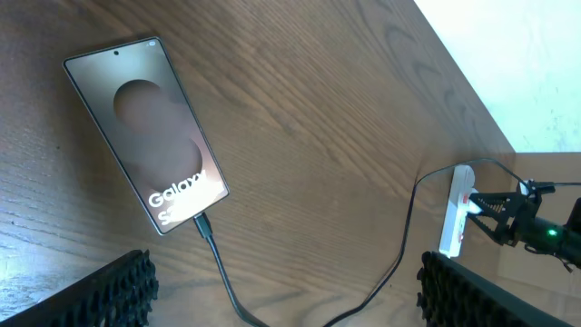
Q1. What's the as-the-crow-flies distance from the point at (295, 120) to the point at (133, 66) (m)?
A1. 0.189 metres

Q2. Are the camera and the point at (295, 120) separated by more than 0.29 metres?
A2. Yep

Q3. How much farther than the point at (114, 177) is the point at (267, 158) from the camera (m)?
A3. 0.100 metres

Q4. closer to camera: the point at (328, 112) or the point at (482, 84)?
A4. The point at (328, 112)

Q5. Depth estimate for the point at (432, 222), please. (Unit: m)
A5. 0.629 metres

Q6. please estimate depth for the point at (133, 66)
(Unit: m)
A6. 0.245 metres

